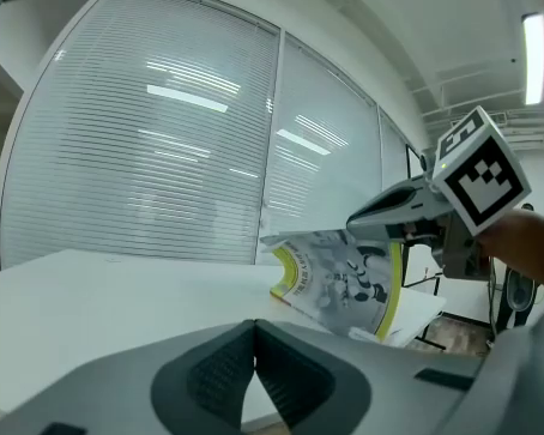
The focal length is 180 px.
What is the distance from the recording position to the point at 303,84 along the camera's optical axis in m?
0.949

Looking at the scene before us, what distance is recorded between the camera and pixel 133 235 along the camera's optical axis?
0.520 meters

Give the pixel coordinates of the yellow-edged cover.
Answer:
(342, 283)

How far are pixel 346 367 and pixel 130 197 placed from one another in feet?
2.321

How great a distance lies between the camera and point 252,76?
77.6 cm

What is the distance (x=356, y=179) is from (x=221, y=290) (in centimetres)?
113.1

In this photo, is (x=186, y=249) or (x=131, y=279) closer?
(x=131, y=279)

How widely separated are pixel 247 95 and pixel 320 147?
0.482 metres

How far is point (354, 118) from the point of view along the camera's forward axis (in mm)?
1196

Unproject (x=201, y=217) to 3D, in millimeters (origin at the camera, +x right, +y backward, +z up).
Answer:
(-267, -657, 2)

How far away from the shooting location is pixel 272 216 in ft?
2.693

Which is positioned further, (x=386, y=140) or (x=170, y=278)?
(x=386, y=140)

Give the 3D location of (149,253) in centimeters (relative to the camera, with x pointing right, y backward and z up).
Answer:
(-43.6, -54.9, -12.5)

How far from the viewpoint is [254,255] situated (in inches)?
30.41

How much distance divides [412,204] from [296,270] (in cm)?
23.6

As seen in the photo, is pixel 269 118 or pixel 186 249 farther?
pixel 269 118

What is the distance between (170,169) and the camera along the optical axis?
594 millimetres

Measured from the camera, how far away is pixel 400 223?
0.553 ft
